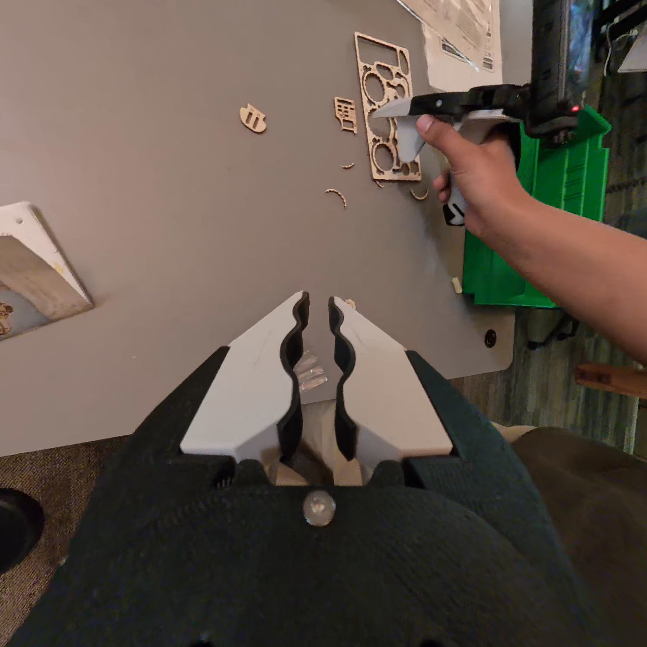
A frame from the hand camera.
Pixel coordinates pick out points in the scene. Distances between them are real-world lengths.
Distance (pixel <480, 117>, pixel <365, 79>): 176 millimeters
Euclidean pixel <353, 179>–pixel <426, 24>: 259 millimeters
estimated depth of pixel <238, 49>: 271 millimeters
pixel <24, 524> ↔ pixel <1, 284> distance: 973 millimeters
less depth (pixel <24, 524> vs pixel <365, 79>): pixel <365, 79>
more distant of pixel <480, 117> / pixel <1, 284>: pixel <480, 117>
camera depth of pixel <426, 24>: 378 millimeters
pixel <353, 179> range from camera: 343 millimeters
